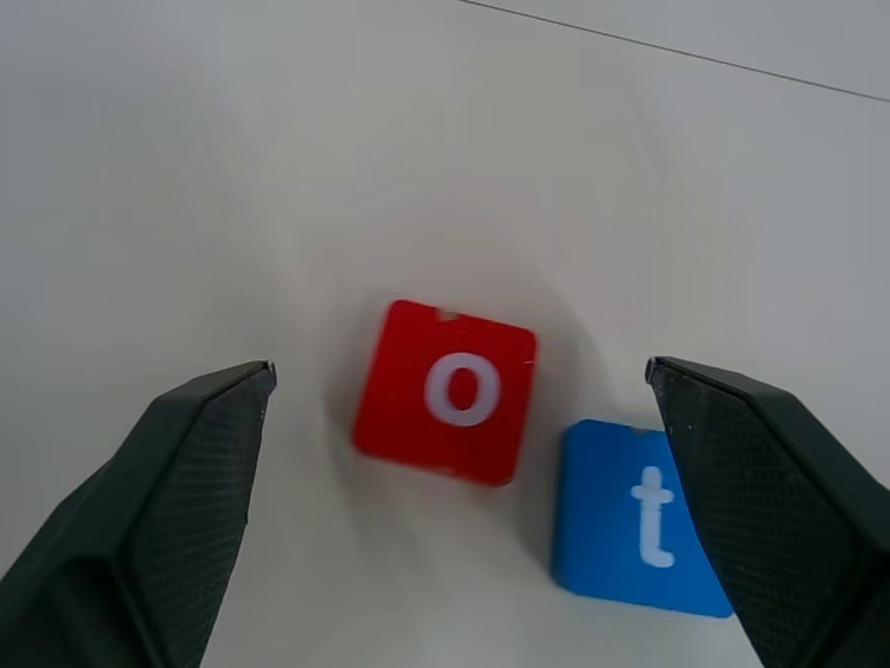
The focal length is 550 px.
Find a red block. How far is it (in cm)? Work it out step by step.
Position in the image: (447, 397)
Opposite edges: (371, 373), (526, 411)
Apparent size = √((526 − 371)² + (411 − 373)²) = 160 px
True size ≈ 3.3 cm
Distance from the camera = focal length × true size / apparent size = 550 × 3.3 / 160 = 11.3 cm
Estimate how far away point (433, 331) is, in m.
0.12
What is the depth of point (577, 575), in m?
0.10
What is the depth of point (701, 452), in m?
0.08
